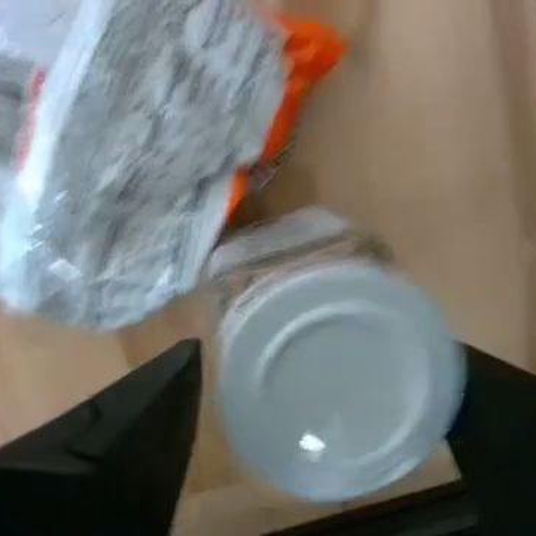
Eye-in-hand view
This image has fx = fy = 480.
1. 10cm wide hole, the white lid at (341, 378) pass or not
(Y/N)
Y
2. Can you tell how far the white lid at (341, 378) is from the camera? Answer in a sentence.
The distance from the camera to the white lid at (341, 378) is 8.0cm.
